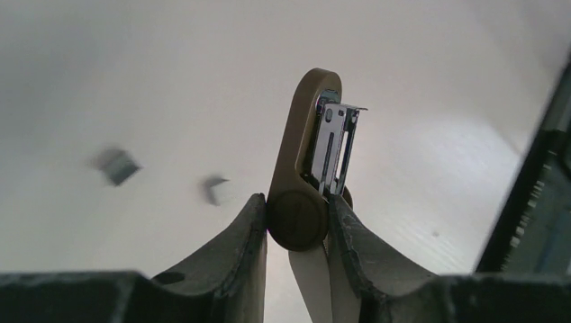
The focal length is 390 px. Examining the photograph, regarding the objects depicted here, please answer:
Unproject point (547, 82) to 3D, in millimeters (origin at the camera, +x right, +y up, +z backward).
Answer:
(292, 89, -416)

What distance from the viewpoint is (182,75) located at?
234 mm

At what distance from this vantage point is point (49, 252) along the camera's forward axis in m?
0.208

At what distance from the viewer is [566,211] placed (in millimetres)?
439

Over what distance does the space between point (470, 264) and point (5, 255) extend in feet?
1.203

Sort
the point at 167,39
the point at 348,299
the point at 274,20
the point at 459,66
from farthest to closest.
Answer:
the point at 459,66, the point at 274,20, the point at 167,39, the point at 348,299

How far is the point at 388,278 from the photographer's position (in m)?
0.071

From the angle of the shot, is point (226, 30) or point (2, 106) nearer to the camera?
point (2, 106)

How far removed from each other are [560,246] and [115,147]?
483 millimetres

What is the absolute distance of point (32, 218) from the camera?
0.668ft

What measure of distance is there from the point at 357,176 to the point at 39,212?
8.08 inches

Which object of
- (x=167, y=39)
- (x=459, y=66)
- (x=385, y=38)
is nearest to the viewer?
(x=167, y=39)

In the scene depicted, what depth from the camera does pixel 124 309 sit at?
0.035 meters

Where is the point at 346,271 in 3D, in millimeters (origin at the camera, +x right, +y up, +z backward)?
(13, -24, -83)

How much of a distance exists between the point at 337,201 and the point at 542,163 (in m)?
0.390

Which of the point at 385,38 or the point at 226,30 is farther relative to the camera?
the point at 385,38

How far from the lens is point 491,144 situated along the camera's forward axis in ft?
1.227

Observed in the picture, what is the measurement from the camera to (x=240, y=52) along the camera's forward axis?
0.249 m

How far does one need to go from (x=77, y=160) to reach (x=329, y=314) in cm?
15.5

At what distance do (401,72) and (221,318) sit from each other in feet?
0.961

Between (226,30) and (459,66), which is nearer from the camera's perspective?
(226,30)

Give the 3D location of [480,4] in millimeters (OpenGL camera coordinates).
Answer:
(185, 148, -356)

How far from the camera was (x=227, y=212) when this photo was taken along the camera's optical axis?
25.1 cm
